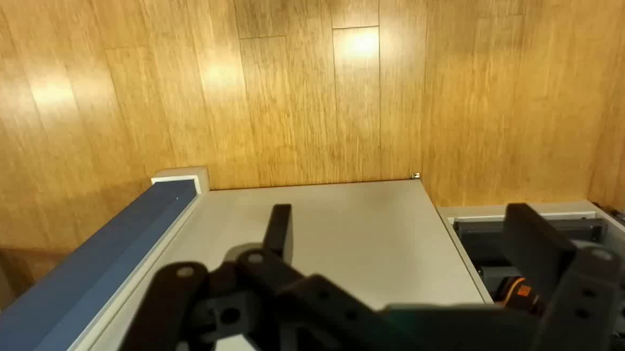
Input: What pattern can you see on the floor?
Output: Wood grain in long planks
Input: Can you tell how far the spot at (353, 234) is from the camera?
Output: ~1003 millimeters
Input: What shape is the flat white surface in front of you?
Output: It looks like a flat rectangle with straight edges.
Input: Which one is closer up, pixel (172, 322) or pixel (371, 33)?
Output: Pixel (172, 322)
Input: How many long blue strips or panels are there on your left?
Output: Just one
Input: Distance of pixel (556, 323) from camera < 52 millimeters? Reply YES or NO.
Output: NO
